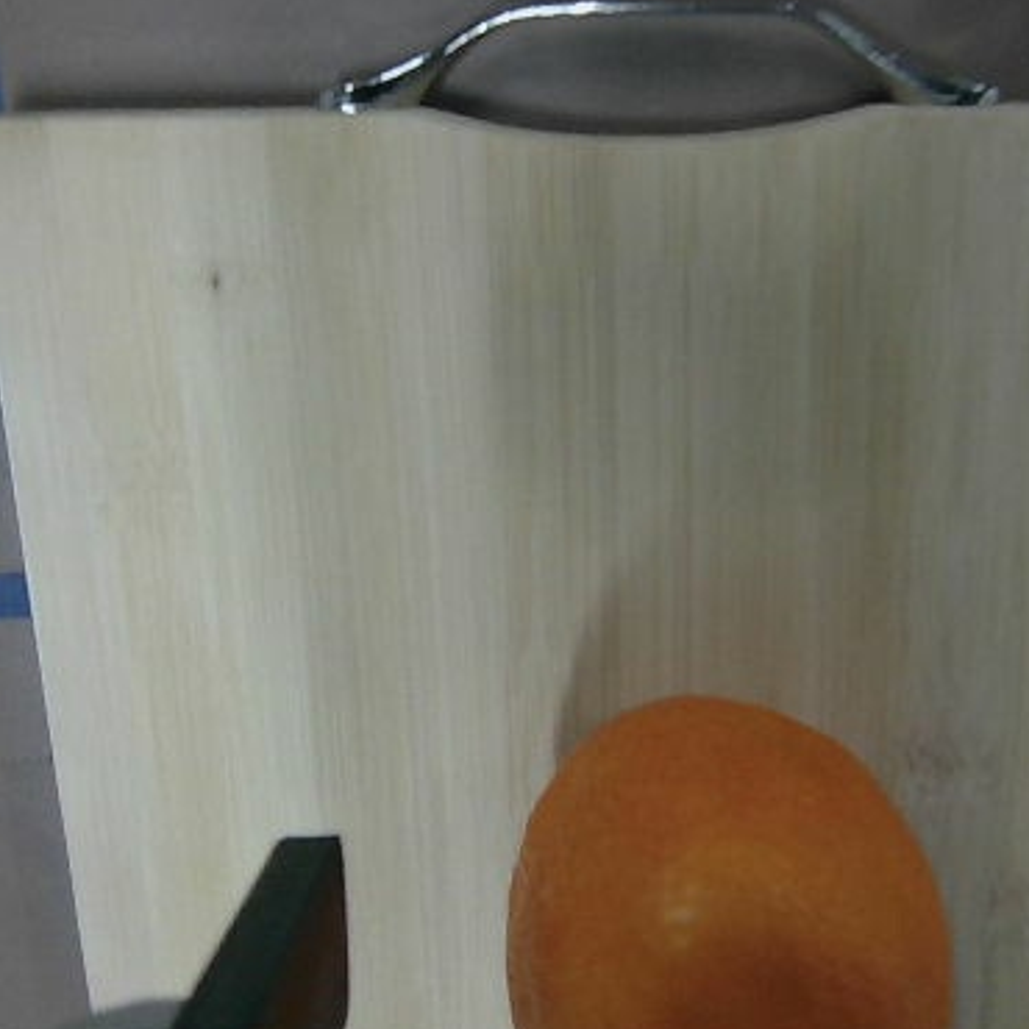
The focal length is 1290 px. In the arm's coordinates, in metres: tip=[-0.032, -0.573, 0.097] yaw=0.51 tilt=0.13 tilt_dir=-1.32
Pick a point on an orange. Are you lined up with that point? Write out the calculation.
Orange: pixel (727, 902)
Where the gripper would land: (710, 602)
Offset right in the picture ≈ 0.000 m
Offset up in the picture ≈ -0.022 m
Picture right, in the arm's axes = (cos(yaw), sin(yaw)) = (cos(0.51), sin(0.51)) = (0.873, 0.488)
Picture up, in the arm's axes = (-sin(yaw), cos(yaw)) = (-0.488, 0.873)
Move = offset right * picture right + offset up * picture up = 0.000 * (0.873, 0.488) + (-0.022) * (-0.488, 0.873) = (0.011, -0.019) m
New position = tip + move = (-0.032, -0.573) + (0.011, -0.019) = (-0.021, -0.592) m
Distance to move = sqrt(0.011^2 + (-0.019)^2) = 0.022 m
Lined up (within 0.02 m)? 0.022 >= 0.02, so no
